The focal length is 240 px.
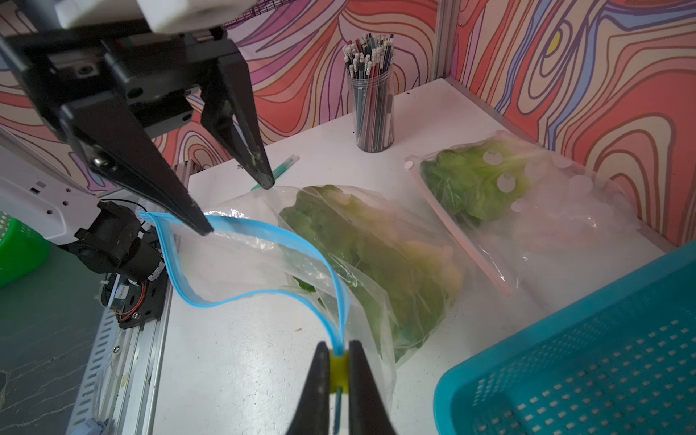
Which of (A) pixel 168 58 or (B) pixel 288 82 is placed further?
(B) pixel 288 82

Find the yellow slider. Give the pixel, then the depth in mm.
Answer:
[338, 370], 83 mm

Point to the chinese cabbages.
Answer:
(377, 255)

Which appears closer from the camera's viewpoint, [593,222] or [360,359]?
[360,359]

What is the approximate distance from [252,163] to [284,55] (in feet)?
1.570

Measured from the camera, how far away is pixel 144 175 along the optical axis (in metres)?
0.131

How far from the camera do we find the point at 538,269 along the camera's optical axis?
33.3 cm

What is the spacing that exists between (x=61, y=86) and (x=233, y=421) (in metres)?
0.356

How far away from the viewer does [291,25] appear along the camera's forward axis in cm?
52.1

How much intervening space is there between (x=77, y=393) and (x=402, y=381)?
0.479 meters

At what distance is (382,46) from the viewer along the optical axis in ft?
1.290

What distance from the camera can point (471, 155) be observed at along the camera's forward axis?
348 millimetres

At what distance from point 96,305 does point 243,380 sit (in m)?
0.342

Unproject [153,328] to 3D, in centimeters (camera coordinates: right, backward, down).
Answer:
(-30.2, -40.4, 17.3)

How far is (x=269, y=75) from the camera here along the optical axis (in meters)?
0.575

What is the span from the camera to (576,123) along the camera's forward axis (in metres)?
0.403

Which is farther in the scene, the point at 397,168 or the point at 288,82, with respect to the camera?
the point at 288,82

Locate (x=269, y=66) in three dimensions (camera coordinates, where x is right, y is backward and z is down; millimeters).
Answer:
(-153, -562, -323)

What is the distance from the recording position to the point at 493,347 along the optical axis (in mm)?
213
